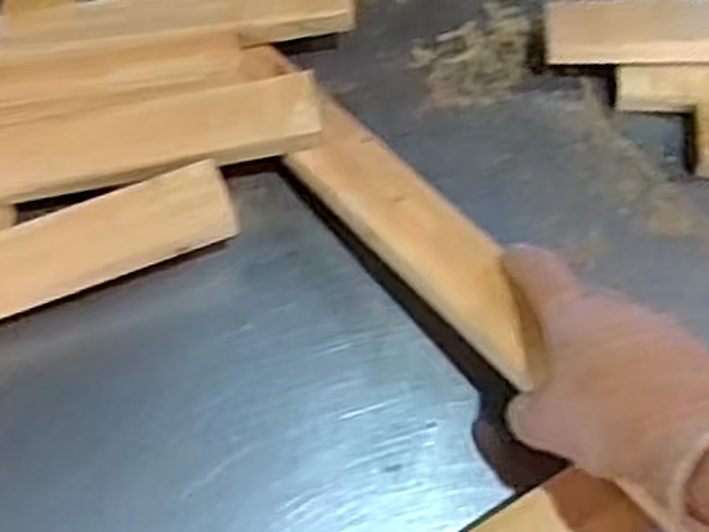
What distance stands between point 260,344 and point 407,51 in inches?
10.58

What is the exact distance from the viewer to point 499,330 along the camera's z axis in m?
0.577

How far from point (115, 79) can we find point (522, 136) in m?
0.291

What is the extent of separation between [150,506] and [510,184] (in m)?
0.327

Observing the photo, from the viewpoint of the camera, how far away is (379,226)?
24.28 inches

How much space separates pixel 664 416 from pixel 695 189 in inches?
10.77

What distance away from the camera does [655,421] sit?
47.7 centimetres

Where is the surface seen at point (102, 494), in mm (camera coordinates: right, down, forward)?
(-150, 136, 569)

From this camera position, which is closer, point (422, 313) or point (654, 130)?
point (422, 313)

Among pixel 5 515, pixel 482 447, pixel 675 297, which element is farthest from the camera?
pixel 675 297

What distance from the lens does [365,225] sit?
61.8cm

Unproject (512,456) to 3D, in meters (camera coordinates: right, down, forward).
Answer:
(0.094, 0.116, 0.609)

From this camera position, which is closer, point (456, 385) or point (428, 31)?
point (456, 385)

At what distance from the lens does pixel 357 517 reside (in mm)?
570

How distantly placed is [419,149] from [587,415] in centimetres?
26.8

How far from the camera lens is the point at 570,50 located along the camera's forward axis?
0.726 metres

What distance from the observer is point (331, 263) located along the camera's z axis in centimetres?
64.7

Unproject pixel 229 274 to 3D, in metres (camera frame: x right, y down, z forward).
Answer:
(-0.083, 0.006, 0.645)

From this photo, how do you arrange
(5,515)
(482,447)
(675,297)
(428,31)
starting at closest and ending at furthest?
(5,515) → (482,447) → (675,297) → (428,31)

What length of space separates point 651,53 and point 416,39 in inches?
6.60

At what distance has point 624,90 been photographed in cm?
73.1

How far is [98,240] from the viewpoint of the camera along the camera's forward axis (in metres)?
0.613

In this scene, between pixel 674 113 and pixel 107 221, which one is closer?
pixel 107 221
